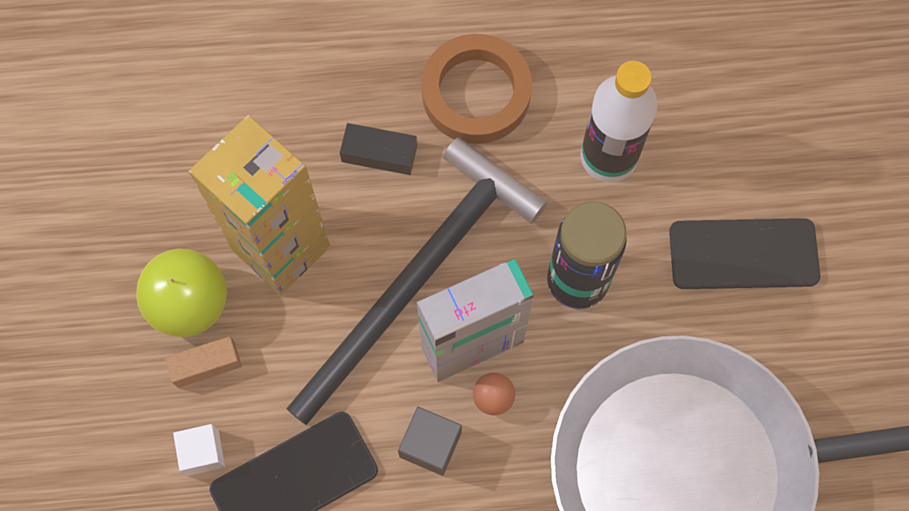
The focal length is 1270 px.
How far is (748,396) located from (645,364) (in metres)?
0.101

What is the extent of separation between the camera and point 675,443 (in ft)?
3.884

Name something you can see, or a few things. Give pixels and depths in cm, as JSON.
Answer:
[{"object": "bottle", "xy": [619, 123], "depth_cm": 113.8}, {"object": "phone", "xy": [744, 253], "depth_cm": 123.5}]

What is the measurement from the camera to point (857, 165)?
1272 millimetres

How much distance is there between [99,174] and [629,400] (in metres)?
0.569

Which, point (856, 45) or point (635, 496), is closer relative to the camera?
point (635, 496)

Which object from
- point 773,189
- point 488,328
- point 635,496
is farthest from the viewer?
point 773,189

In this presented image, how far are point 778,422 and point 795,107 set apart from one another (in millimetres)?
331

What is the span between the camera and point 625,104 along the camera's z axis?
112.0 cm

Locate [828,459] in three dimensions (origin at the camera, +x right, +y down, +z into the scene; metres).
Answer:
(0.337, 0.184, 1.142)

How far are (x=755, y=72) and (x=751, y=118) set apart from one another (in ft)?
0.170

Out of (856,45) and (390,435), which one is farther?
(856,45)

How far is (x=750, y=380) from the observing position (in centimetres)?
117.8

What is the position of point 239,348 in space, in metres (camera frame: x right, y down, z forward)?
(-0.206, 0.089, 1.215)

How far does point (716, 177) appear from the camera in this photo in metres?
1.268

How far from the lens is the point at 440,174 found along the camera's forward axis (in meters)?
1.268

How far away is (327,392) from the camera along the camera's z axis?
3.875ft

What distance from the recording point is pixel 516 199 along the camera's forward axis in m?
1.234
